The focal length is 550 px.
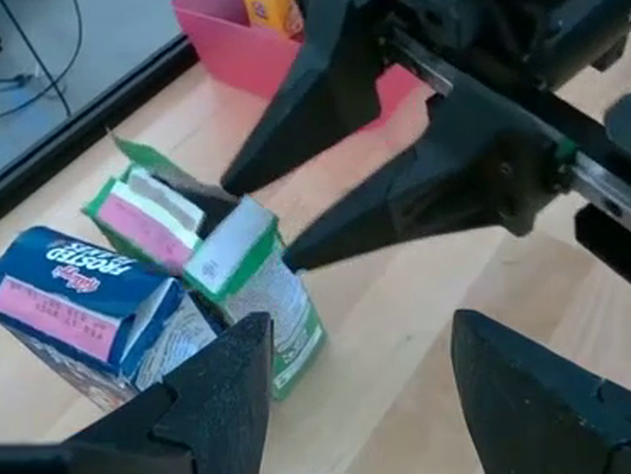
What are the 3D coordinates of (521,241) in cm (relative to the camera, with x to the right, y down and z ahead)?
(11.9, 0.2, 31.7)

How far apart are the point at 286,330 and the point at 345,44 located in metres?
0.12

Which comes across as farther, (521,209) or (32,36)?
(32,36)

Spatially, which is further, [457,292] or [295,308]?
[457,292]

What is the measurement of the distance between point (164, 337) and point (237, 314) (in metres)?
0.03

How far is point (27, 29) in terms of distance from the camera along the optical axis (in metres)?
2.29

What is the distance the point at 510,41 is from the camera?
0.542 feet

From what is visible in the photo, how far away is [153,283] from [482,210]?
11.3 cm

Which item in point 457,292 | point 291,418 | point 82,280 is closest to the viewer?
point 82,280

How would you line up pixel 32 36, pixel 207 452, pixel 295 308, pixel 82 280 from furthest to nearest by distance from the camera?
pixel 32 36 → pixel 295 308 → pixel 82 280 → pixel 207 452

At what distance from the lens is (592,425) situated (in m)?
0.06

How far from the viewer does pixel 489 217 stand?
182mm

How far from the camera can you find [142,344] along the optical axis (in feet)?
0.59

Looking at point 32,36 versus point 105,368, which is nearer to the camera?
point 105,368

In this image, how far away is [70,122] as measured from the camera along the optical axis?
420 millimetres

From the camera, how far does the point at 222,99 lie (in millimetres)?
438

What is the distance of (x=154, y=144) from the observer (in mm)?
415

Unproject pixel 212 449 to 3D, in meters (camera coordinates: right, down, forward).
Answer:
(-0.012, 0.025, 0.065)

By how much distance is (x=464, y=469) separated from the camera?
0.814 ft

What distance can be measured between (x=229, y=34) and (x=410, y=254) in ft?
0.67

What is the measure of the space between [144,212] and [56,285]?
39 millimetres

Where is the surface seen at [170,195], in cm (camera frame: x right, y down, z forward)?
(-5.2, -1.5, 19.6)

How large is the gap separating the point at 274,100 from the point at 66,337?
0.354 feet
